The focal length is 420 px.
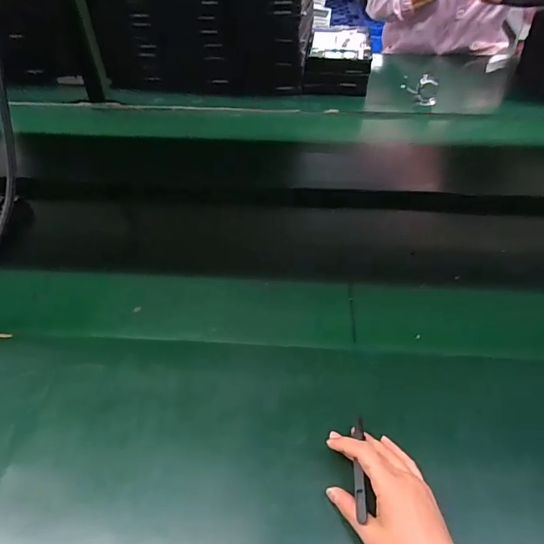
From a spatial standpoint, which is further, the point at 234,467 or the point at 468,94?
the point at 468,94

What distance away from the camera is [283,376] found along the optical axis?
1.653 feet

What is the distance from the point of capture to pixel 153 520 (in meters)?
0.41

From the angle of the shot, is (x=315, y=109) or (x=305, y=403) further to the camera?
(x=315, y=109)

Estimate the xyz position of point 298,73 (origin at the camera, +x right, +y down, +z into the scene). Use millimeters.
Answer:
(63, -466, 994)

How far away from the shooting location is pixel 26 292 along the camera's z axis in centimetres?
58.9

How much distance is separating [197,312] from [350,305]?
0.21 metres

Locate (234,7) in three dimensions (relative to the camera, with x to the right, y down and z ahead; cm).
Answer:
(-8.1, -57.0, 91.5)

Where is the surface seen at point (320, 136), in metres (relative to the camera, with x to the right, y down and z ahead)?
(0.118, -0.332, 1.039)

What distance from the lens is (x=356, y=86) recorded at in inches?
39.07

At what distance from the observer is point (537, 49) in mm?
1075

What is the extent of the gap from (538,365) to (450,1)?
1.09 metres

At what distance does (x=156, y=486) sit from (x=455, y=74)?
1342mm

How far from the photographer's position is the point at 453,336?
602mm

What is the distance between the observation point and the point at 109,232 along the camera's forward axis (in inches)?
34.33

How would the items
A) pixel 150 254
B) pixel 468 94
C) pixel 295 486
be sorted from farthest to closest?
pixel 468 94
pixel 150 254
pixel 295 486

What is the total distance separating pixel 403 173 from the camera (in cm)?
134.4

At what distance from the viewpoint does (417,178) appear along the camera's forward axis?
1.39 m

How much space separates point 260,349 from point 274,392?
0.184 ft

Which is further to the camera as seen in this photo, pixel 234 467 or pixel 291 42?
pixel 291 42

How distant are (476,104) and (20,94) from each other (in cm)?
125.5

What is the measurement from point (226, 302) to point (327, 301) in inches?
5.55

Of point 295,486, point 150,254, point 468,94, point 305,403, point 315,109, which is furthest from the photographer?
point 468,94
